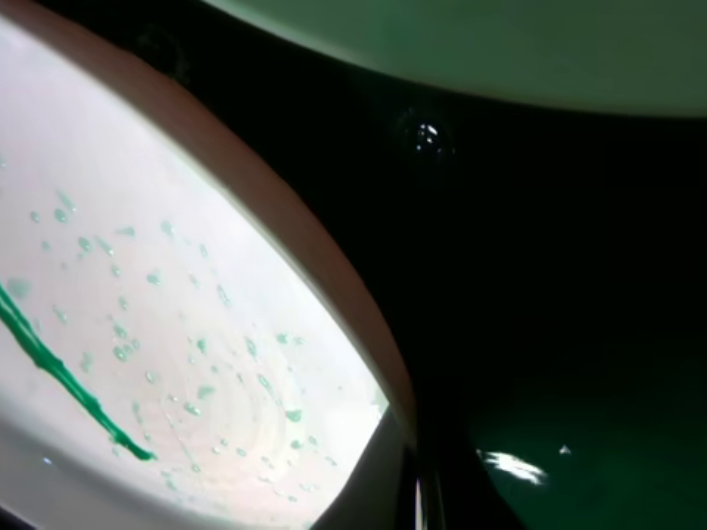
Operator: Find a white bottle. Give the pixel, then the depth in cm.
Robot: I can't tell, because I don't see any white bottle.
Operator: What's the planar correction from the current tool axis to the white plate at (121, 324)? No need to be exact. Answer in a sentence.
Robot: Move the gripper 7 cm to the left and 1 cm up.
